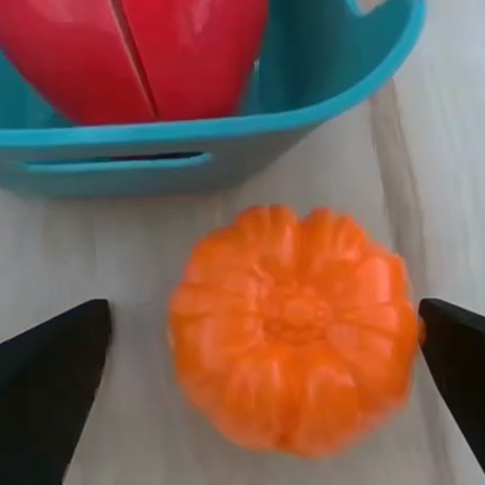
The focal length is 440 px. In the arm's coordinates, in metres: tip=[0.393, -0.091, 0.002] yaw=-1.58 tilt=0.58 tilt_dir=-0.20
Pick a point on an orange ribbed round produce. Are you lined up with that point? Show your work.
Orange ribbed round produce: pixel (294, 321)
Where the gripper would land: (267, 322)
Offset right in the image ~ 0.001 m
Offset up in the image ~ -0.001 m
Image right, in the arm's axes = (cos(yaw), sin(yaw)) = (cos(-1.58), sin(-1.58)) = (-0.009, -1.000)
Image up, in the arm's axes = (-sin(yaw), cos(yaw)) = (1.000, -0.009)
Move = offset right * image right + offset up * image up = 0.001 * (-0.009, -1.000) + (-0.001) * (1.000, -0.009) = (-0.001, -0.001) m
Goal = tip + move = (0.393, -0.091) + (-0.001, -0.001) = (0.392, -0.092) m
Distance to move = sqrt((-0.001)**2 + (-0.001)**2) = 0.001 m
Lined up (within 0.02 m)? 0.001 < 0.02, so yes
